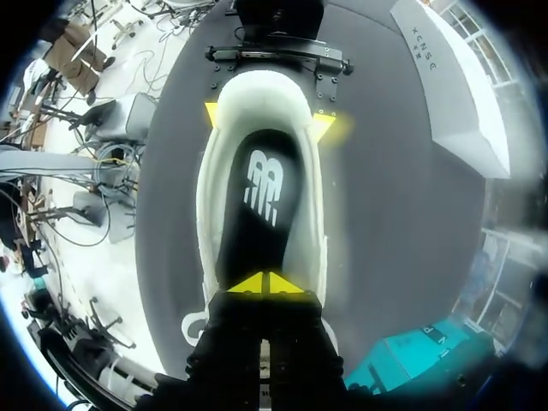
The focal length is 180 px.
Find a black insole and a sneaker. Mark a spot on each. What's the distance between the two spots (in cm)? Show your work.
Black insole: at (265, 180), depth ≈ 14.4 cm
Sneaker: at (259, 197), depth ≈ 14.5 cm
Gap across the image ≈ 1.5 cm
Depth gap = 14.5 - 14.4 = 0.1 cm
Total distance = √(gap across the image² + depth gap²) = √(1.5² + 0.1²) = 1.5 cm
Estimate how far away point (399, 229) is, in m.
0.192
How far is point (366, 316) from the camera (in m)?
0.206
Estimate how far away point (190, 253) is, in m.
0.193
